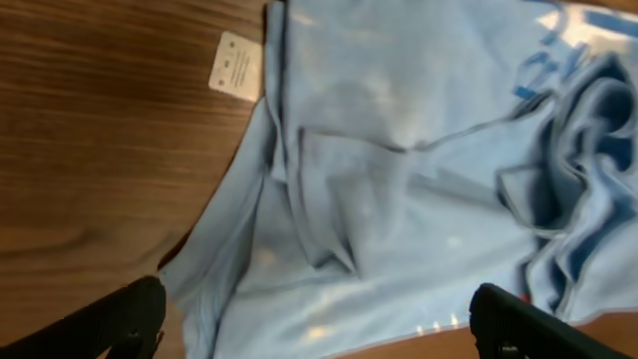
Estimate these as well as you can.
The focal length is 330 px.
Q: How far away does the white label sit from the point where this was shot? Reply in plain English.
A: It's about 150 mm away.
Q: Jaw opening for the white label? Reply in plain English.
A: 22 mm wide.
